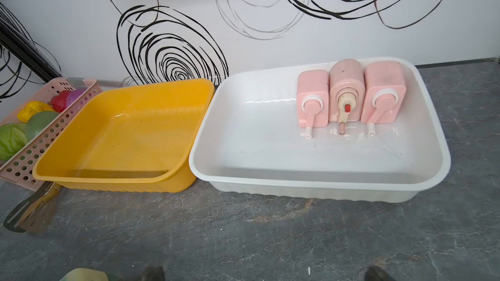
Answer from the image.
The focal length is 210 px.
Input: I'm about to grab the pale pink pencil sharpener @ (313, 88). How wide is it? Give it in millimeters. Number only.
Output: 53
